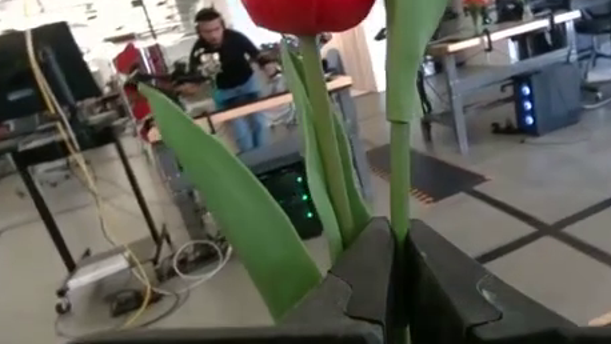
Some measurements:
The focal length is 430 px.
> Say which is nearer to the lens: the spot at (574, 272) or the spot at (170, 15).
The spot at (574, 272).
